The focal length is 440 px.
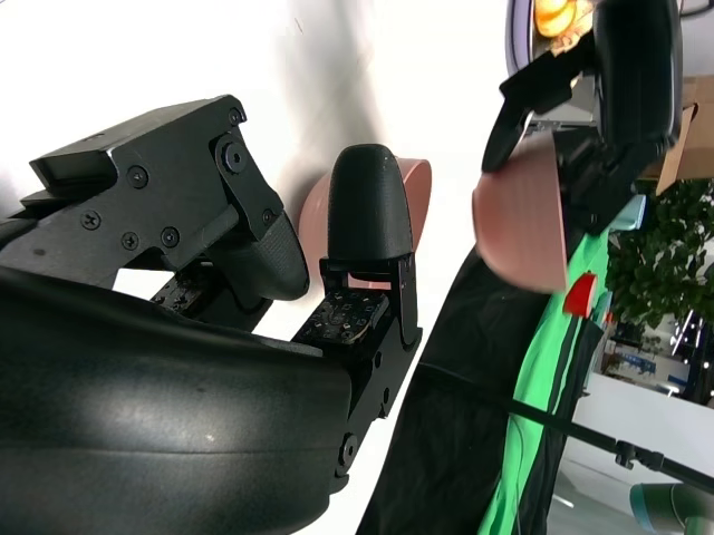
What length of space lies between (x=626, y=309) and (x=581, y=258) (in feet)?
9.00

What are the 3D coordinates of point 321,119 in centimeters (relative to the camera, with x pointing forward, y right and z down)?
(33.6, -2.9, -11.5)

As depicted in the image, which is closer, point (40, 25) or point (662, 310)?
point (40, 25)

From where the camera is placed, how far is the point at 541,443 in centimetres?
105.8

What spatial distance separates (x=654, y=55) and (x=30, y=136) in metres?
0.31

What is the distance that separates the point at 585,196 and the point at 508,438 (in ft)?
2.43

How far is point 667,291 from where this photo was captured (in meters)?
3.04

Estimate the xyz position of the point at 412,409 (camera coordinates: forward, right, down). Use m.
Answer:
(0.981, 0.117, 0.311)

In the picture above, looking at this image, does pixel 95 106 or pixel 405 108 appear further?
pixel 405 108

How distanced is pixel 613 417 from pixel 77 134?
1.88 metres

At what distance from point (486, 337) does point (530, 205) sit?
67.4 centimetres

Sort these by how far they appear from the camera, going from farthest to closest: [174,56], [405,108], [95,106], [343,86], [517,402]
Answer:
[517,402] → [405,108] → [343,86] → [174,56] → [95,106]

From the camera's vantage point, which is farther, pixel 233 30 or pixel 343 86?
pixel 343 86

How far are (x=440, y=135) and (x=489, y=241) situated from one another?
9.01 inches

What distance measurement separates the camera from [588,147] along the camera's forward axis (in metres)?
0.29

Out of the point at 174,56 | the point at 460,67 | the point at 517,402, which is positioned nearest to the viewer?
the point at 174,56

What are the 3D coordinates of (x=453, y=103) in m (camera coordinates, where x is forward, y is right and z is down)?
(0.526, 0.112, -0.201)

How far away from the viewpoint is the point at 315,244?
1.059 feet

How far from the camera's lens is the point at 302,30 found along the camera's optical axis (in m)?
0.30

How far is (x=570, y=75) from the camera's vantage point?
271 mm

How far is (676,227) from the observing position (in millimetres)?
3070

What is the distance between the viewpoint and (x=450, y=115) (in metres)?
0.53

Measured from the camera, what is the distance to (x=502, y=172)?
311 mm
